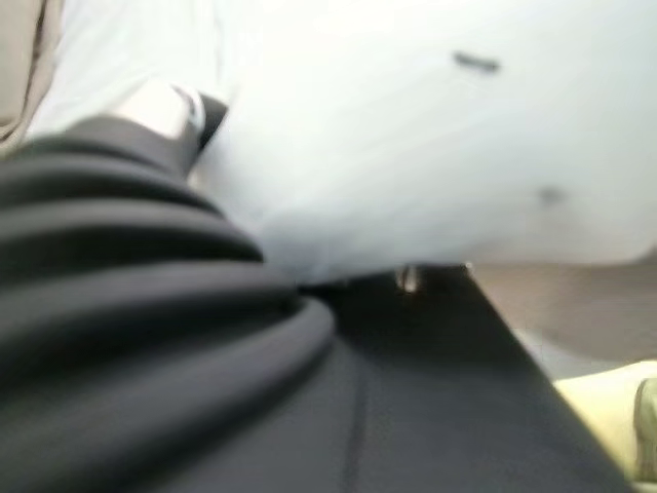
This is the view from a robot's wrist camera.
Q: What depth does the camera see the spot at pixel (396,409) at? Use centimetres. Return JSON.
A: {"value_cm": 5.6}
Q: Range to the spot at pixel (64,186)? Use centimetres. Return JSON.
A: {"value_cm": 5.7}
Q: Estimate the real-world distance between the spot at pixel (64,186) and the spot at pixel (403,401). Use centimetres. Return JSON.
A: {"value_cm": 7.0}
Q: Please tell me the depth of the spot at pixel (76,183) as seen from the camera. Use centimetres. Return JSON.
A: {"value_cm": 5.8}
Q: Estimate the distance that separates the spot at pixel (76,183) and the spot at pixel (396,409). Use centimetres. Return JSON.
A: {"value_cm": 6.8}
Q: Under 8 centimetres from the camera, the spot at pixel (403,401)? Return JSON.
A: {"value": true}
